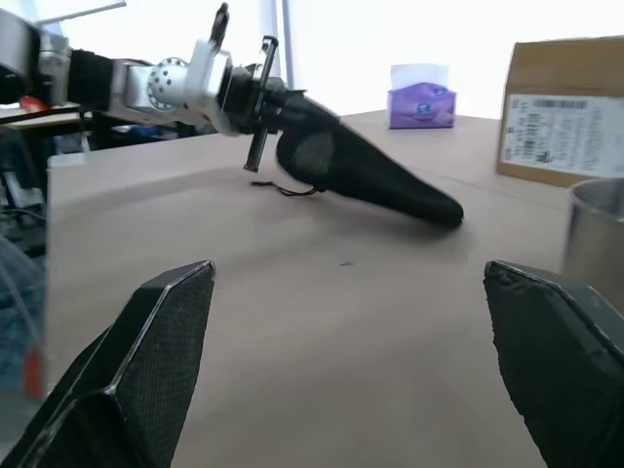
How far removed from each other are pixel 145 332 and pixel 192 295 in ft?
0.070

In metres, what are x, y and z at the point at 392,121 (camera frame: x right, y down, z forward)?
(0.156, -0.204, 0.694)

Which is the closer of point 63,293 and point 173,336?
point 173,336

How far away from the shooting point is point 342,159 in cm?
31.9

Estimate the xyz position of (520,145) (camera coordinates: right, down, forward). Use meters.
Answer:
(0.230, -0.095, 0.409)

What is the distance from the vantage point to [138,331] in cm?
6.4

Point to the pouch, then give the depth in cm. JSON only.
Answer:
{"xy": [361, 175], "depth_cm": 31.1}

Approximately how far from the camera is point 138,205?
39.2 centimetres

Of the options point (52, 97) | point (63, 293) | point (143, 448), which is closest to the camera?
point (143, 448)

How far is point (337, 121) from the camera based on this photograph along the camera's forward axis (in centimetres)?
33.0

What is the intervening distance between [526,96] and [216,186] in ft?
1.117

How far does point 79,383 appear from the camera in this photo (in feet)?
0.187

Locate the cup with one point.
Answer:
(595, 235)

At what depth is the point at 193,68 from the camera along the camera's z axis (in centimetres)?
32.5

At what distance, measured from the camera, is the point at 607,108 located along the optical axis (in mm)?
343

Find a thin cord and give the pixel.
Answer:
(284, 190)

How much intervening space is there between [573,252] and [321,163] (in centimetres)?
20.9

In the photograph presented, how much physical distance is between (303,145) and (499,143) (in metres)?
0.236

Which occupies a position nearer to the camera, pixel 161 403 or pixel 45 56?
pixel 161 403

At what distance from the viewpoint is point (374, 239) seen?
29.4 cm
